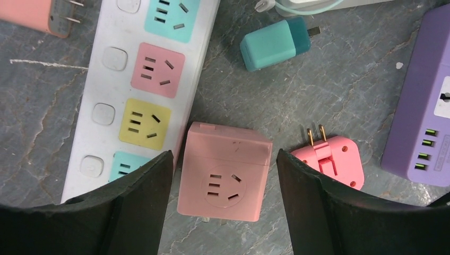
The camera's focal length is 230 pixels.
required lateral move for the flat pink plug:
right
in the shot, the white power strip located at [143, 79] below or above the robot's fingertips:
above
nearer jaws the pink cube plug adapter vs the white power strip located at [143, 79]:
the pink cube plug adapter
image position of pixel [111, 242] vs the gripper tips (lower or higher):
lower
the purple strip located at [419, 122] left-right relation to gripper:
right
